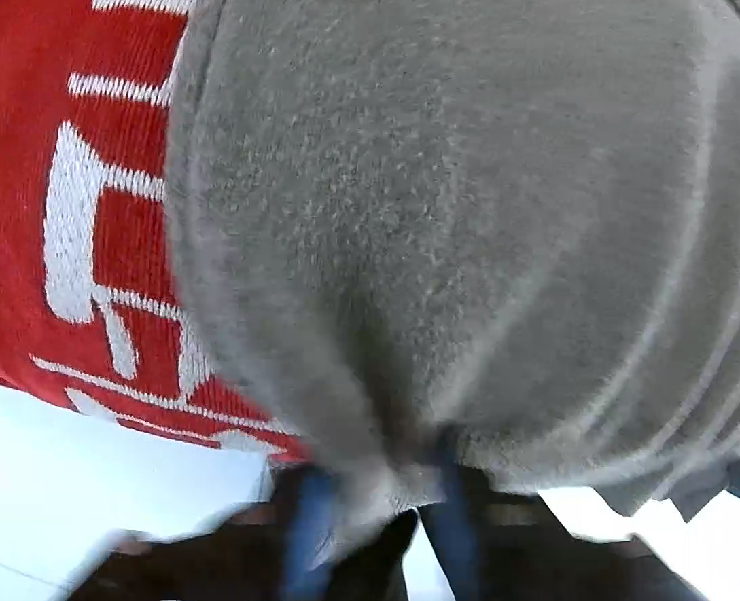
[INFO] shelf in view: no
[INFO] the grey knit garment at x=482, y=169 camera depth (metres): 0.081
